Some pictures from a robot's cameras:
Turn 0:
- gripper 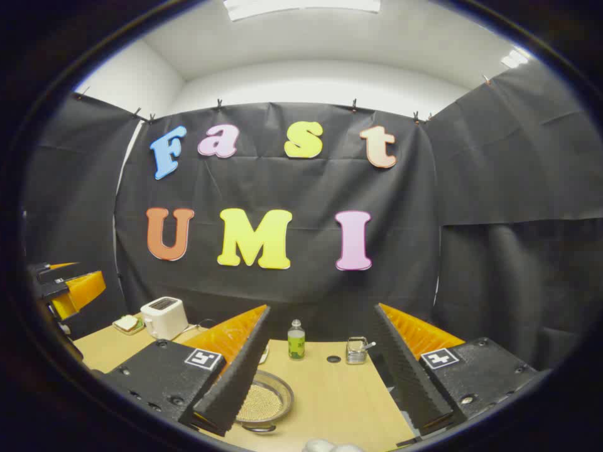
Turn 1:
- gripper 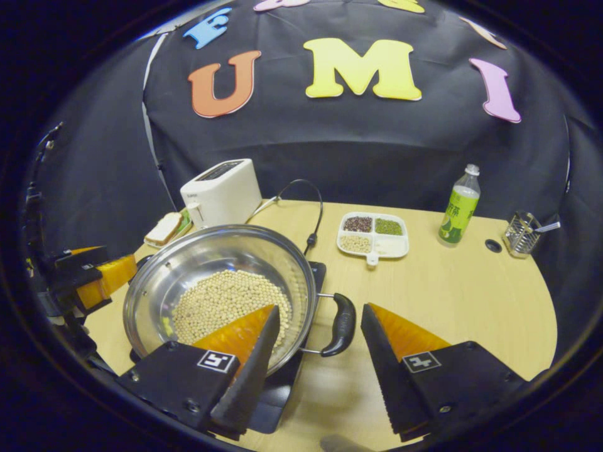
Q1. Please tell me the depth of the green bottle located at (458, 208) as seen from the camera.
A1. 32.4 centimeters

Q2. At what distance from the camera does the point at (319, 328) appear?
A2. 27.1 centimeters

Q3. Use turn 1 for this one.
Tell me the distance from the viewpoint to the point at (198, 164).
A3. 70.7 centimeters

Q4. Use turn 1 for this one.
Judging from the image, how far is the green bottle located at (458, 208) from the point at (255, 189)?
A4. 53.3 centimeters

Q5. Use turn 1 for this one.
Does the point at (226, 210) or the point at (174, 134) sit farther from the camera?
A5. The point at (174, 134)

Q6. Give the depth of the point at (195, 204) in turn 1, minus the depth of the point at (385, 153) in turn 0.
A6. -52.6 centimeters

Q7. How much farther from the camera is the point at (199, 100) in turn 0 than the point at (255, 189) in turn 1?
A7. 43.8 centimeters

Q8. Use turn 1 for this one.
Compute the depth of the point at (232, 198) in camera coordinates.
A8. 46.3 centimeters

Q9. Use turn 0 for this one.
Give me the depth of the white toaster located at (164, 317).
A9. 58.8 centimeters

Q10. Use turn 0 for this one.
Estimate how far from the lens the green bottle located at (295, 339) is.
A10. 58.8 centimeters

